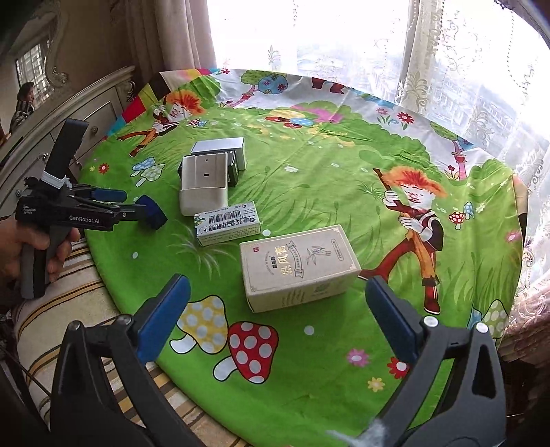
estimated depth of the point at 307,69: 53.1cm.
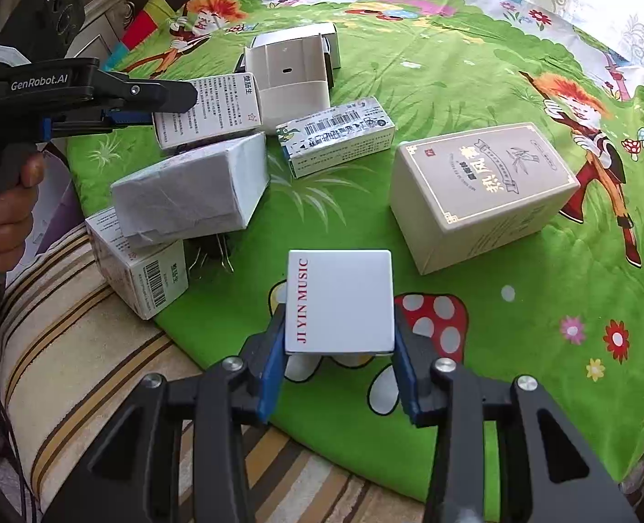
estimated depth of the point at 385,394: 12.7cm.
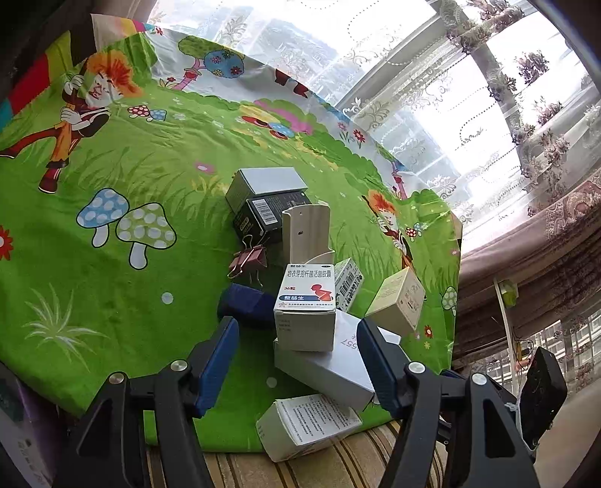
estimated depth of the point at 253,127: 34.9cm.
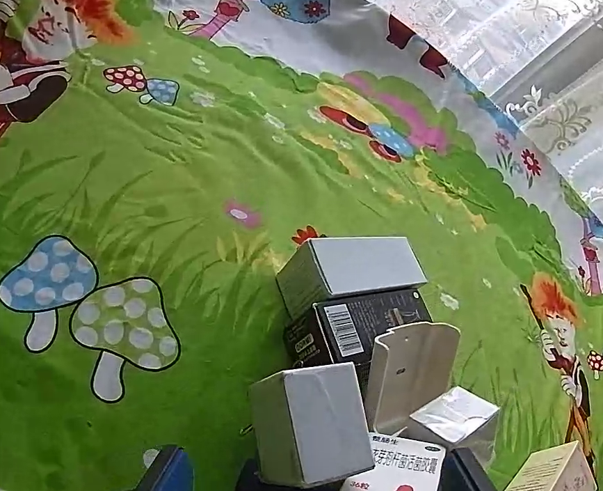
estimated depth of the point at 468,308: 35.1cm.
